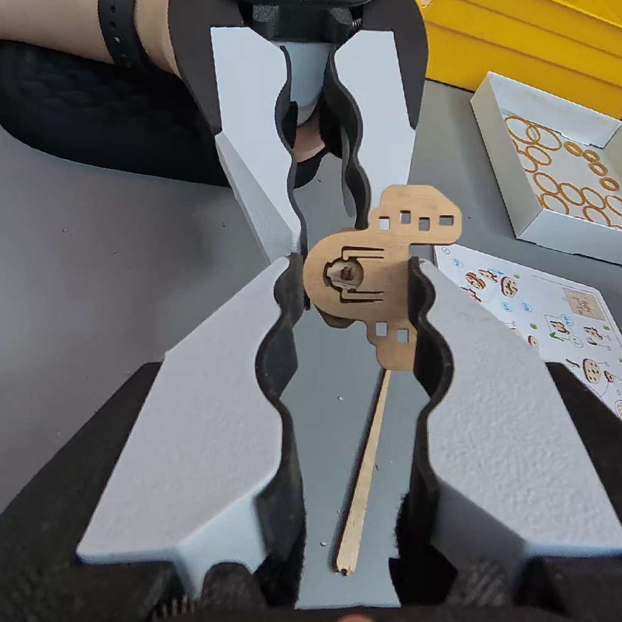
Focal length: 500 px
The flat plate at pixel (x=386, y=273) is less than 10 centimetres from camera, true?
A. Yes B. No
B

The instruction booklet at pixel (x=540, y=305) is less than 52 centimetres from camera, true?
A. No B. Yes
B

Point (x=411, y=358) is less than 30 centimetres from camera, true?
A. Yes B. No
A

Point (x=84, y=269) is less than 58 centimetres from camera, true?
A. Yes B. No
A

Point (x=313, y=1) is less than 23 centimetres from camera, true?
A. Yes B. No
A

Point (x=169, y=282) is less than 60 centimetres from camera, true?
A. Yes B. No
A

Tell me the distance from the viewpoint to point (x=9, y=43).
A. 29.8 centimetres B. 6.5 centimetres C. 13.9 centimetres
A

From where this photo was taken, how far away is point (x=200, y=68)?
A. 17.3 centimetres B. 58.9 centimetres C. 31.9 centimetres
A

